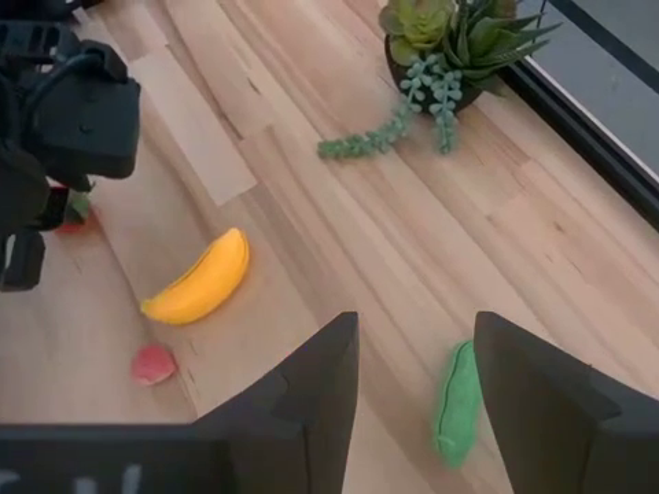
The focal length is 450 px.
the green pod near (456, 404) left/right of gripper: Right
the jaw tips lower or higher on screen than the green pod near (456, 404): Higher
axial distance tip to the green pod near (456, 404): 151 mm
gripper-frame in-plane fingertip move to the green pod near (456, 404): Right 41 mm / down 150 mm
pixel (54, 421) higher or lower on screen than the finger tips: Lower
